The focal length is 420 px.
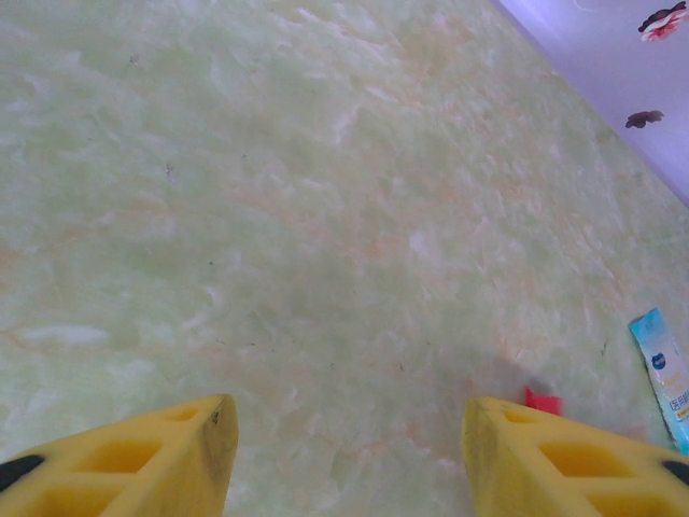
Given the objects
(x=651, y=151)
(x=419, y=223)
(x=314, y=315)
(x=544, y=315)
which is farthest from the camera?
(x=651, y=151)

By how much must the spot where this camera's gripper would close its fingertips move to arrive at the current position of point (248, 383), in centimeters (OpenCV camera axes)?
(-5.1, 3.5, 12.1)

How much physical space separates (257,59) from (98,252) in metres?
0.15

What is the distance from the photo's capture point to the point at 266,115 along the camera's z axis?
0.26m

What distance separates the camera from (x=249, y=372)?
218 millimetres

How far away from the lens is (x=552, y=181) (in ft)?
1.43

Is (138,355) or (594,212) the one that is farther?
(594,212)

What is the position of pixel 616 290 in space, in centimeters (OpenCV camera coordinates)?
(30.2, 3.6, 46.7)

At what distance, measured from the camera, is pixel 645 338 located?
47.0 centimetres

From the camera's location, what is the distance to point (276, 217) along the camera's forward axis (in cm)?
24.6

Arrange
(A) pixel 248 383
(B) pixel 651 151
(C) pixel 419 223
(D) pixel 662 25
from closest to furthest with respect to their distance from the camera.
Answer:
(A) pixel 248 383 < (C) pixel 419 223 < (D) pixel 662 25 < (B) pixel 651 151

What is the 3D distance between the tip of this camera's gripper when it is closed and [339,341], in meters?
0.16

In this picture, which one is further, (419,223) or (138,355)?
(419,223)

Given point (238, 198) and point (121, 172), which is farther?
point (238, 198)

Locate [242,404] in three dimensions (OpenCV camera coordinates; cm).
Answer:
(-5.1, 7.4, 21.2)

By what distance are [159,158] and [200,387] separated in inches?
4.58

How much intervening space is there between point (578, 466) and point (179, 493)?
0.217ft

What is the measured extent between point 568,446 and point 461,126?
0.34m

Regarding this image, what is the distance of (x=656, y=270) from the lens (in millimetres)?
540

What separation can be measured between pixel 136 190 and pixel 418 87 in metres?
0.24

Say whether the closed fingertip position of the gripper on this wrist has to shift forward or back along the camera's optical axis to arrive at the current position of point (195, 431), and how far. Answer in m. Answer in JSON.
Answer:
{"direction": "back", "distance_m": 0.023}

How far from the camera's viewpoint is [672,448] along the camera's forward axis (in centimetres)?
46.1

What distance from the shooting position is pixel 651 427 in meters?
0.45

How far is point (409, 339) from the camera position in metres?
0.28

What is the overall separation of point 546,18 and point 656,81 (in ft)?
0.55

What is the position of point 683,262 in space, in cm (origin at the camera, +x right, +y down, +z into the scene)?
(48.6, 0.6, 60.1)

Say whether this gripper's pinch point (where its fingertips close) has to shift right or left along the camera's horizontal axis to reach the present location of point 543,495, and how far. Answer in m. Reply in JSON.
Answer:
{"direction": "right", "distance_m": 0.027}
